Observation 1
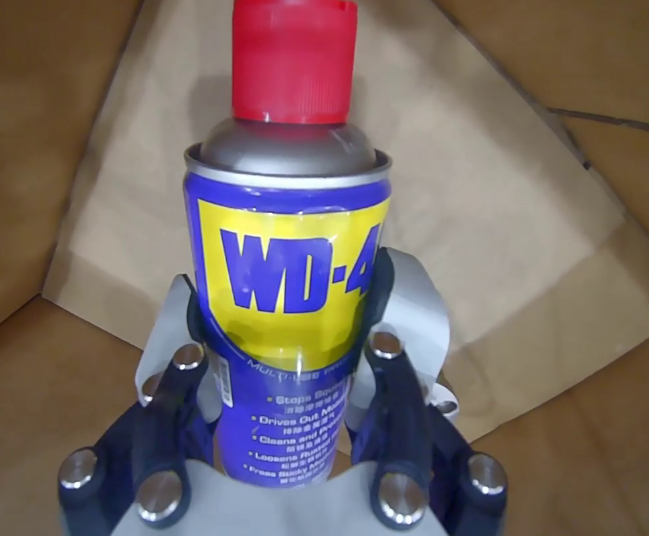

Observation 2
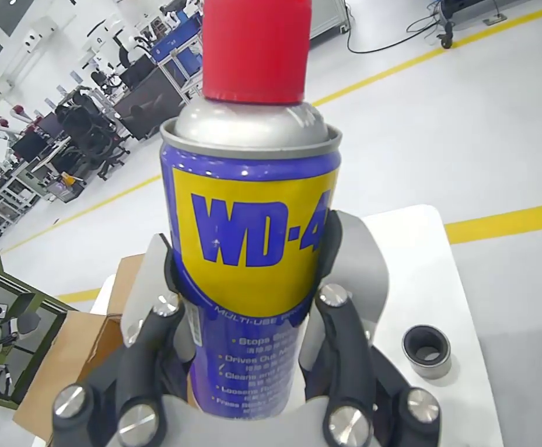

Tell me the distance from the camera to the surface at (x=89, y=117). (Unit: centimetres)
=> Looks like 368.7 cm.
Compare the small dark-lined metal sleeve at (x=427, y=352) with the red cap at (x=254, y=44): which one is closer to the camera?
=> Going with the red cap.
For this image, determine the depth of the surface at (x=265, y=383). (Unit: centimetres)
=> Estimated at 11.2 cm.
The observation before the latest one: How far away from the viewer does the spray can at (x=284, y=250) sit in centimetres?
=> 7.9 cm, roughly.
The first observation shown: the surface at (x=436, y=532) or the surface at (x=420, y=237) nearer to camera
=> The nearer one is the surface at (x=436, y=532).
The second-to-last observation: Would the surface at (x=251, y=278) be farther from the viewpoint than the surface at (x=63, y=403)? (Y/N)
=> N
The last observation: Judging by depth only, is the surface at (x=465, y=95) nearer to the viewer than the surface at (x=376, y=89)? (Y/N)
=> Y
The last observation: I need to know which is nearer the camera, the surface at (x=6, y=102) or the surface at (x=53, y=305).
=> The surface at (x=53, y=305) is nearer.
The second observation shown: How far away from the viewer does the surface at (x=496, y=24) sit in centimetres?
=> Close to 183.6 cm.
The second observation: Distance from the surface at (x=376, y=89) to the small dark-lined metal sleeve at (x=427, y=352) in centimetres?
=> They're about 212.2 cm apart.
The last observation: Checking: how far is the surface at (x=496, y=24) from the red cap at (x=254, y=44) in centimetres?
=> Looks like 266.2 cm.
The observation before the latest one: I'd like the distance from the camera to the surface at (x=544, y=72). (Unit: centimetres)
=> It's 10.0 cm away.
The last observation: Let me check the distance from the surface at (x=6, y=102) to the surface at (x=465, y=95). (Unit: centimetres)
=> My estimate is 783.5 cm.
